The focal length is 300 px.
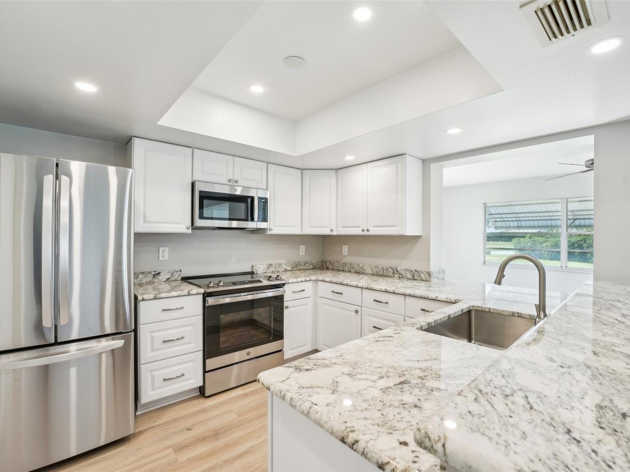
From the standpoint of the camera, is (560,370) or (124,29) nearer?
(560,370)

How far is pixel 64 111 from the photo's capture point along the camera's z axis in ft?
6.64

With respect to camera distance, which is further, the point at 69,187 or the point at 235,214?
the point at 235,214

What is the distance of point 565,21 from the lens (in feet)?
3.47

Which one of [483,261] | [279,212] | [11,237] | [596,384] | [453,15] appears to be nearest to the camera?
[596,384]

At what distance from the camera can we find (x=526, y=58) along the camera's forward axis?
1288 millimetres

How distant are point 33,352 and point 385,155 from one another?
2.90 metres

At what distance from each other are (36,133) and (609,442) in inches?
131

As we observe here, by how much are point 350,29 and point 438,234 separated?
2.12 meters

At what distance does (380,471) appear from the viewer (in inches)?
25.7

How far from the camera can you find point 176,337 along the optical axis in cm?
235

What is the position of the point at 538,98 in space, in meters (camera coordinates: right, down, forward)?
(1.27, -0.78, 1.63)

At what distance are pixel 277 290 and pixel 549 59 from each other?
2.47 metres

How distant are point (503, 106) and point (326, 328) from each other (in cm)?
245

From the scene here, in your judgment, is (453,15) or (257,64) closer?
(453,15)

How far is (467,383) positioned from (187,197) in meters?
2.50

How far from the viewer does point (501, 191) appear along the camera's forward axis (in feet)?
18.2

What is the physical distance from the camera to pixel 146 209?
247 cm

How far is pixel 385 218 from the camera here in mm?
2995

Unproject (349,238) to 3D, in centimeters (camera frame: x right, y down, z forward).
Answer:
(44, 4, 373)

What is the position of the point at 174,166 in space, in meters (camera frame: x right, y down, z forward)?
(-1.18, -0.59, 2.61)

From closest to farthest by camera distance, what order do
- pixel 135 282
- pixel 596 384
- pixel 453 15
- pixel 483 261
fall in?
pixel 596 384
pixel 453 15
pixel 135 282
pixel 483 261

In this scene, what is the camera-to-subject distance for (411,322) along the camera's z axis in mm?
1422
